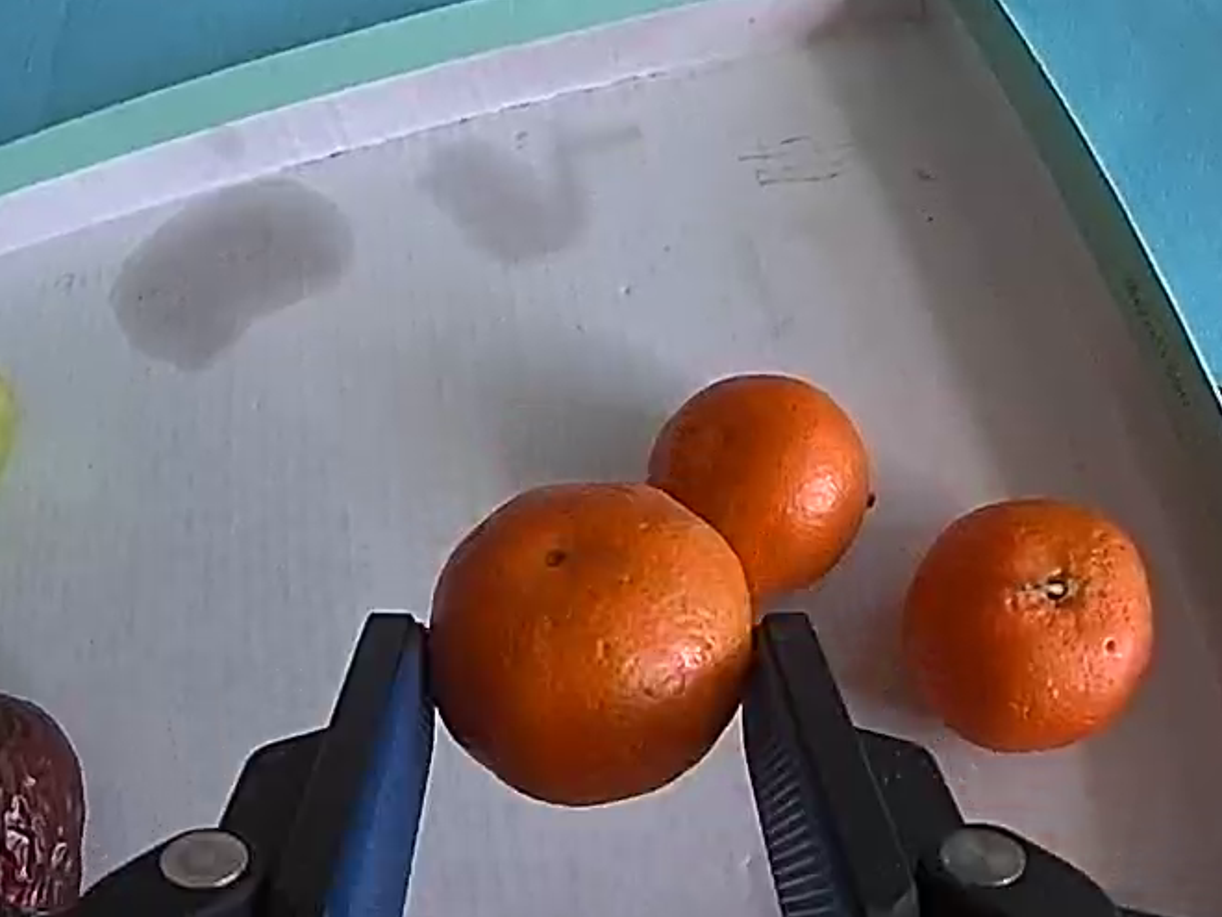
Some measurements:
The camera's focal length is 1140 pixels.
Since the white shallow tray at (299, 314) won't move, the orange at (586, 623) must go to the left in the image to meet it.
Toward the orange at (586, 623), the white shallow tray at (299, 314) must move in the image in this vertical direction: down.
the depth move for the orange at (586, 623) to reach the white shallow tray at (299, 314), relative to the camera, is farther
